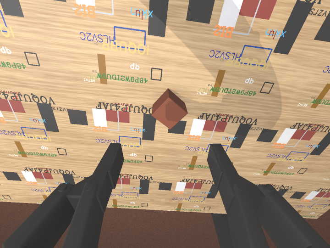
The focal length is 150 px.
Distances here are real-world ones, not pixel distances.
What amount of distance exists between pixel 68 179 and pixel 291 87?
0.568m

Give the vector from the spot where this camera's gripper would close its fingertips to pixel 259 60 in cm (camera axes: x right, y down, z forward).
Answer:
(16.0, -13.1, 13.4)

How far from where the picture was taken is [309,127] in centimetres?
33.4

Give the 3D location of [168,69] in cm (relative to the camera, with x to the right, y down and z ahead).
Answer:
(0.6, -9.5, 26.4)

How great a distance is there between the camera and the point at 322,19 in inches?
8.97

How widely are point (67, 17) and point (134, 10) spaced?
9.9cm

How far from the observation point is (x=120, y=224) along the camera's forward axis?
2.115 m

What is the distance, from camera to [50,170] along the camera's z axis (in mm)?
398

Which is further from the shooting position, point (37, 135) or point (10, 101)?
point (37, 135)

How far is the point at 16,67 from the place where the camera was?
259mm

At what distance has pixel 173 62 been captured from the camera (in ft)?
0.845

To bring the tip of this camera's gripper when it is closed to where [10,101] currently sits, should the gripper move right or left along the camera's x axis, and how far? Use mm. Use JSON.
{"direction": "left", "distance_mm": 301}

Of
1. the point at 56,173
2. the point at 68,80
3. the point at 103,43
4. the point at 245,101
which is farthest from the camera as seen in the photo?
the point at 56,173

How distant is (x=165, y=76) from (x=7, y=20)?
0.249 meters

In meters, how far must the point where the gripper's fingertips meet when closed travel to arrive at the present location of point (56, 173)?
0.420

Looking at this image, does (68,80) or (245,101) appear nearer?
(68,80)

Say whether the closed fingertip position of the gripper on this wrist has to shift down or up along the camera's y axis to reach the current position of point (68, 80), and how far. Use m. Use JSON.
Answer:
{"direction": "up", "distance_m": 0.101}

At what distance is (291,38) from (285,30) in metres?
0.019

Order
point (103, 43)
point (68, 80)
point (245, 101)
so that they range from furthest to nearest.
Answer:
1. point (245, 101)
2. point (68, 80)
3. point (103, 43)

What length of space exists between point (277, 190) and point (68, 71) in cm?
61.7

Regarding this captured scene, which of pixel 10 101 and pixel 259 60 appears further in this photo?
pixel 10 101

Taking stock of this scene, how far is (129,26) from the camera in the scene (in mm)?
230

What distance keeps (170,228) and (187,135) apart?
7.769 feet

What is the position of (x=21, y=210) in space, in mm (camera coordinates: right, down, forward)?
(-1801, 1077, 1892)

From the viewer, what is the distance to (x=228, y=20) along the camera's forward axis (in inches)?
8.94

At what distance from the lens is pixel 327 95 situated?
29.4 centimetres

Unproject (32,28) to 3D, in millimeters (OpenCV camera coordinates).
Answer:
(-201, -145, 230)
